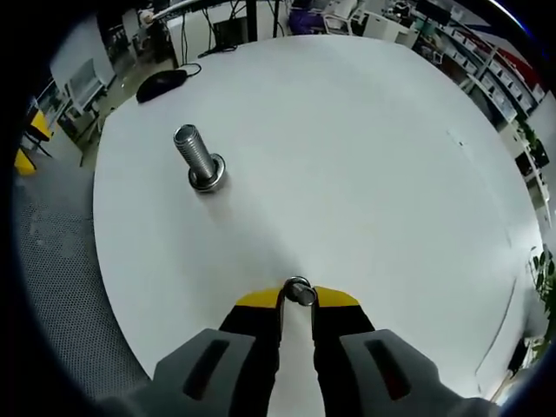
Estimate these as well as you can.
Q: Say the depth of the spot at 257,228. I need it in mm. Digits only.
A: 148
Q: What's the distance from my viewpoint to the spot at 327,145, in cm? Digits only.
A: 18.4
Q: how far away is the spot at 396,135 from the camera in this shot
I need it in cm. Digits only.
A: 20.0
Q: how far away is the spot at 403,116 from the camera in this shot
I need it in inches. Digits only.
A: 8.7
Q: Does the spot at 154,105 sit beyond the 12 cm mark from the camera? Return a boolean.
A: true
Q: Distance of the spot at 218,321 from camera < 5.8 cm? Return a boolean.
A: false
